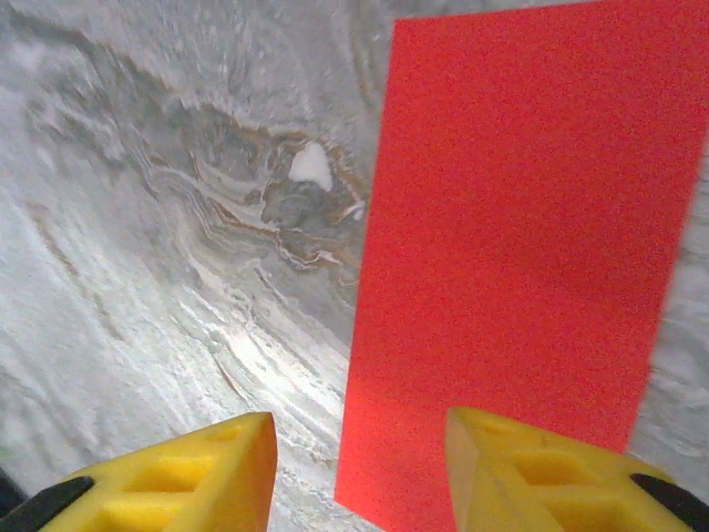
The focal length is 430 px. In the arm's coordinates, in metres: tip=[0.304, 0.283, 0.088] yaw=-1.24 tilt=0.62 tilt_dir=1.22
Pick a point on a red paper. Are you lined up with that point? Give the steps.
Red paper: pixel (543, 130)
Spot straight below the gripper: (456, 352)
Error right in the picture ≈ 0.028 m
Error up in the picture ≈ 0.074 m
Picture right, in the arm's axes = (cos(yaw), sin(yaw)) = (cos(-1.24), sin(-1.24)) = (0.325, -0.946)
Picture up, in the arm's axes = (-sin(yaw), cos(yaw)) = (0.946, 0.325)
Move = error right · picture right + error up · picture up = 0.028 · (0.325, -0.946) + 0.074 · (0.946, 0.325) = (0.079, -0.002) m
New position = tip + move = (0.304, 0.283) + (0.079, -0.002) = (0.383, 0.281) m
Distance to move = √(0.079² + (-0.002)²) = 0.079 m
Lined up (within 0.02 m)? 0.079 ≥ 0.02, so no
